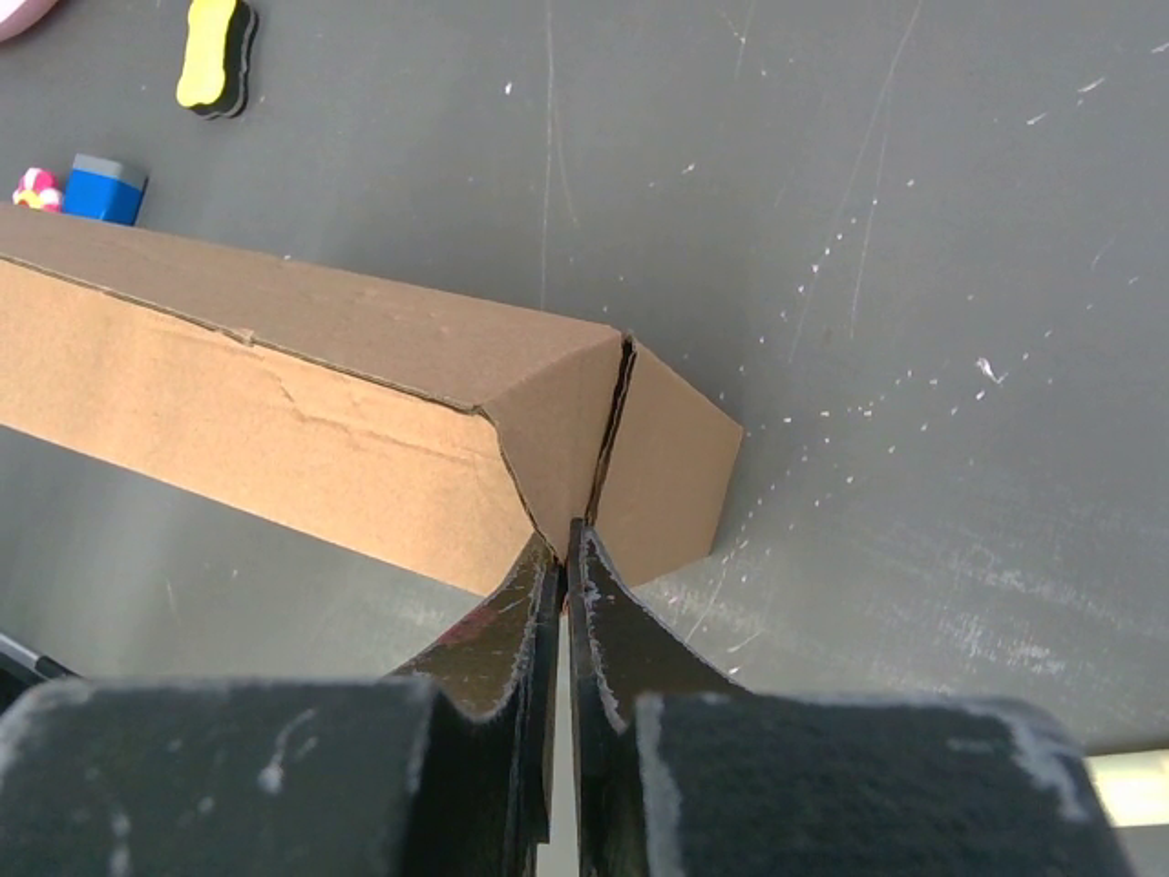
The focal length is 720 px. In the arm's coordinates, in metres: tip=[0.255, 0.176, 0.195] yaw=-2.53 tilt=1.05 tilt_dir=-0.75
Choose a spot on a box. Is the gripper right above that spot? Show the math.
Box: at (415, 428)
Where the gripper would land: (675, 544)
Gap right in the picture ≈ -0.034 m
Gap up in the picture ≈ 0.024 m
Picture right, in the arm's axes = (cos(yaw), sin(yaw)) = (cos(-2.53), sin(-2.53)) = (-0.819, -0.574)
Picture up, in the arm's axes = (-sin(yaw), cos(yaw)) = (0.574, -0.819)
Move = gap right × picture right + gap up × picture up = -0.034 × (-0.819, -0.574) + 0.024 × (0.574, -0.819) = (0.042, 0.000) m
New position = tip + move = (0.255, 0.176) + (0.042, 0.000) = (0.297, 0.176) m
Distance to move = √(0.042² + 0.000²) = 0.042 m
Lined up (within 0.02 m)? 0.042 ≥ 0.02, so no
